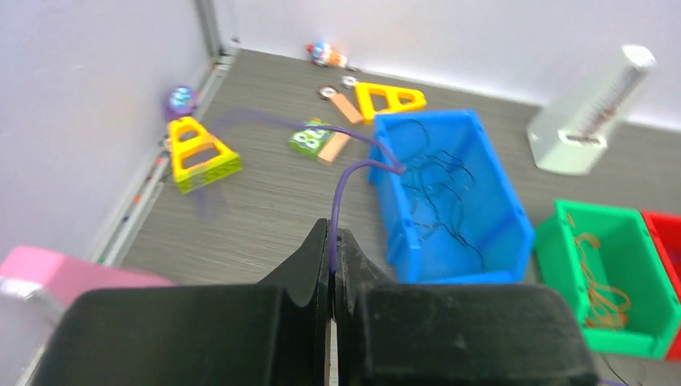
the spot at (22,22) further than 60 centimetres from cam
No
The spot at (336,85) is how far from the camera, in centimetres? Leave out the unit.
67.1
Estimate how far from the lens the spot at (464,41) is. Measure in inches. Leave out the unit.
25.0
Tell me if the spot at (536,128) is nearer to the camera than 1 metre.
Yes
